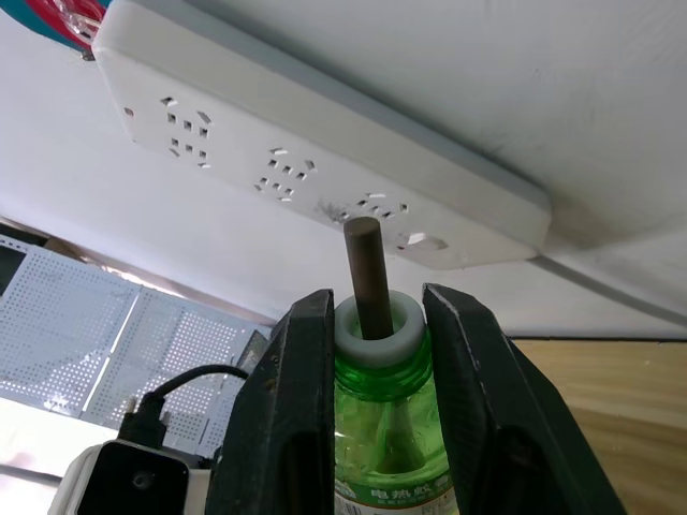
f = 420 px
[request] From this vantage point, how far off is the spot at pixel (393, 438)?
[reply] roughly 9.2 centimeters
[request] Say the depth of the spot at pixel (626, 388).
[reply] roughly 29.0 centimeters
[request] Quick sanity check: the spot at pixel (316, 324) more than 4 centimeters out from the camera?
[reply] yes
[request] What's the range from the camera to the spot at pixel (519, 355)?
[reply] roughly 7.0 centimeters
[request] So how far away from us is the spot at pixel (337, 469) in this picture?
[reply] roughly 9.5 centimeters
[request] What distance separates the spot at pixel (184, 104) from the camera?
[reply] roughly 14.3 centimeters
